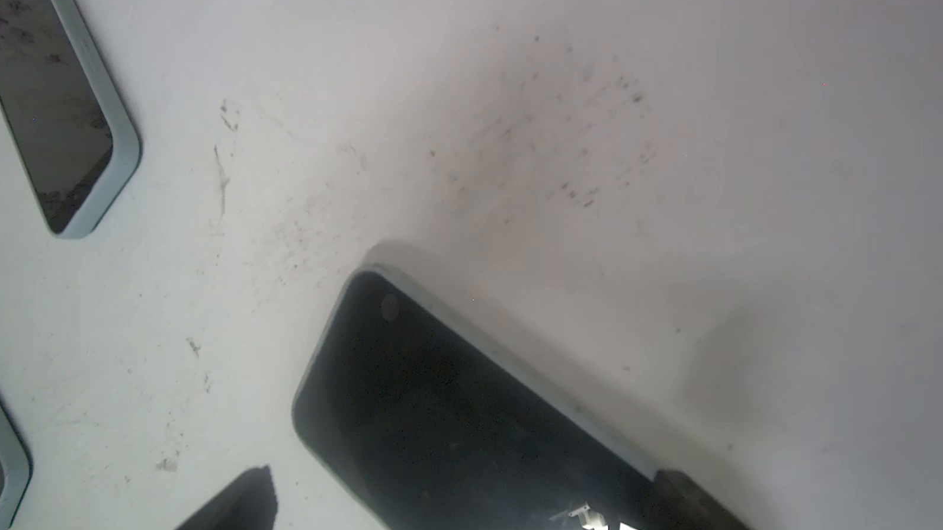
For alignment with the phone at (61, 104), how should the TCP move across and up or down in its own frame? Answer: Shift 19.9 cm left and 6.3 cm up.
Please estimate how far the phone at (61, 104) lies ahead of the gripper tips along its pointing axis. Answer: 15.5 cm or so.
